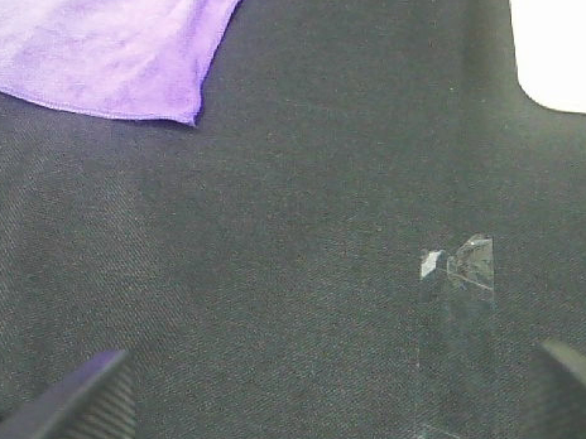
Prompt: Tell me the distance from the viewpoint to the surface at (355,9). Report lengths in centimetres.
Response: 54

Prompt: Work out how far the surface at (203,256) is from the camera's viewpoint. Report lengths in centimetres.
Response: 40

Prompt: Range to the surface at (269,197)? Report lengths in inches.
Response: 17

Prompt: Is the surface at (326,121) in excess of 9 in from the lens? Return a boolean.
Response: True

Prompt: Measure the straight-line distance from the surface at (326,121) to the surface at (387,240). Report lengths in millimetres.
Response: 110

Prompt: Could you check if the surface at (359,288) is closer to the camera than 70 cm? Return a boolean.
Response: True

